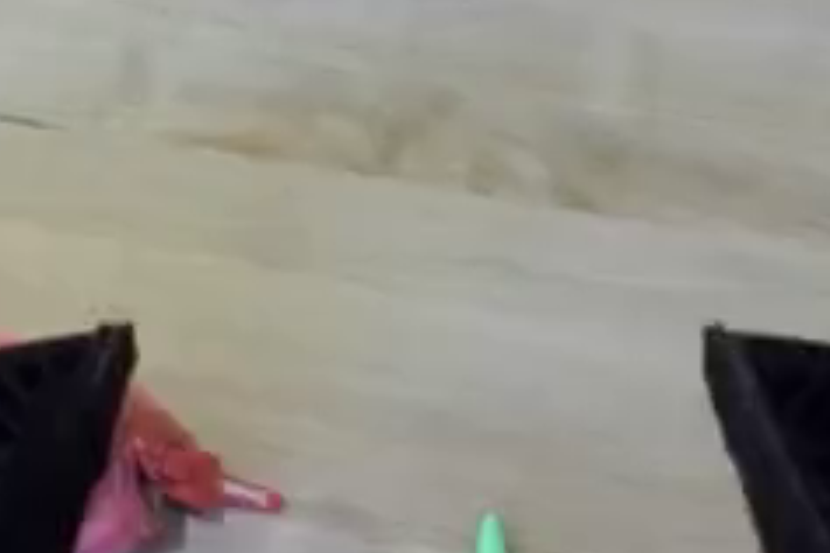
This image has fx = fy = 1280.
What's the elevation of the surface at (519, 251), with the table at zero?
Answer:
Its height is 0.0 inches.
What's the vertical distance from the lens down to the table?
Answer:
The camera is at 16.6 inches.
